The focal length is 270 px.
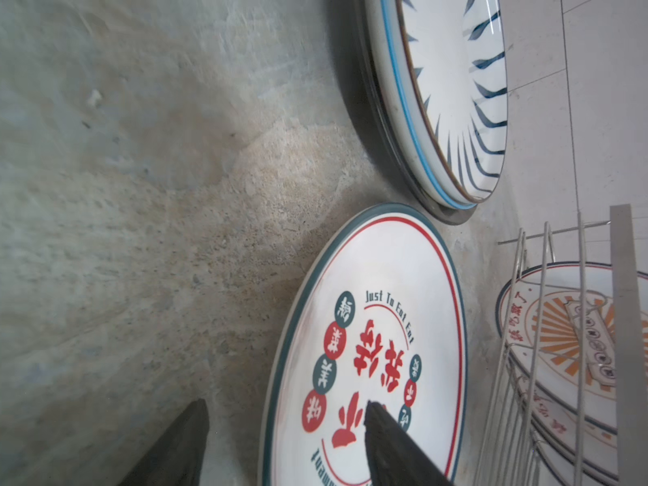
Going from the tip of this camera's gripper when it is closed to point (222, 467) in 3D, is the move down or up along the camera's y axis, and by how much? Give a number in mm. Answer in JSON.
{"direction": "down", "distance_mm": 25}

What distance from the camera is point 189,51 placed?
0.10 meters

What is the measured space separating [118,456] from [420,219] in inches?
6.89

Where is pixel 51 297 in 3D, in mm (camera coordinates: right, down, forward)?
(-74, 14, 63)

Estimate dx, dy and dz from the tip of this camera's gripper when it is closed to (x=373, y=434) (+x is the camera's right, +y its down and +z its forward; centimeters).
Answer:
(3.0, 0.4, 0.1)

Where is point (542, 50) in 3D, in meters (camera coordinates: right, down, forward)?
(0.280, -0.234, 0.416)

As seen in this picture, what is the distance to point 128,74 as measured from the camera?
0.08 metres

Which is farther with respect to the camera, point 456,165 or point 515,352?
point 515,352

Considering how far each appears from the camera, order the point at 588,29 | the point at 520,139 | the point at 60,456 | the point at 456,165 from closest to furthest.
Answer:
the point at 60,456 < the point at 456,165 < the point at 588,29 < the point at 520,139

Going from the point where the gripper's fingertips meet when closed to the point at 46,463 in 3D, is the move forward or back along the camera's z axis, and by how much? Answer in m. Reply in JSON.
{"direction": "back", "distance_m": 0.031}

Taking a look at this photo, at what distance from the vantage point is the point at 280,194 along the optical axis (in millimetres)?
126

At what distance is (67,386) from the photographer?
64mm

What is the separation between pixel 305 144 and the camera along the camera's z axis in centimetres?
14.0

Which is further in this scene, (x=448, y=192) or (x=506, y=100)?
(x=506, y=100)

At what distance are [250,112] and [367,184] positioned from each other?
0.292 feet

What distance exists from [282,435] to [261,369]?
26mm

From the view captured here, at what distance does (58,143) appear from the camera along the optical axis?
0.220 ft

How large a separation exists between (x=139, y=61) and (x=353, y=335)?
146 mm

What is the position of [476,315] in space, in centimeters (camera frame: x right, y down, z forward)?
(17.1, 7.9, 33.5)

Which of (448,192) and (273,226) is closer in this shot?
(273,226)

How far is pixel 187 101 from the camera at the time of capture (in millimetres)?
96

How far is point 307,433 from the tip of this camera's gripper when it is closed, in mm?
42

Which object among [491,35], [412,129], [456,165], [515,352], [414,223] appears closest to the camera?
[412,129]

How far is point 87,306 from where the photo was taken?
6.9 centimetres

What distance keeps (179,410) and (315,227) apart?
0.309 feet

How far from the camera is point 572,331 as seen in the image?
1.029ft

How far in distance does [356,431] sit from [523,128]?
50.2 cm
